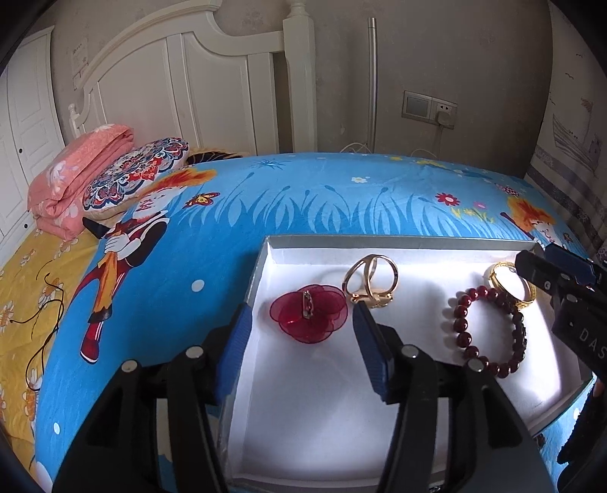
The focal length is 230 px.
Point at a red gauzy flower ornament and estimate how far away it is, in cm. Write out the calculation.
Location: (308, 314)
Opposite edges: (280, 326), (346, 301)
Size in pixels = sqrt((346 - 280)**2 + (326 - 301)**2) = 71 px
Physical size ~ 4.5 cm
Depth = focal length * physical size / size in pixels = 230 * 4.5 / 71 = 14.6 cm
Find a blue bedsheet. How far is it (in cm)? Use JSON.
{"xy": [178, 281], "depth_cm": 19.3}
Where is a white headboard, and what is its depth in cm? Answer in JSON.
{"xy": [171, 76], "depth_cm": 57.3}
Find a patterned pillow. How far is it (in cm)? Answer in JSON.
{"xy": [125, 180], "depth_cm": 43.3}
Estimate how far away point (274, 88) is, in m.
0.586
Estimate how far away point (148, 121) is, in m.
0.718
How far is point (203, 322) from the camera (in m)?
0.163
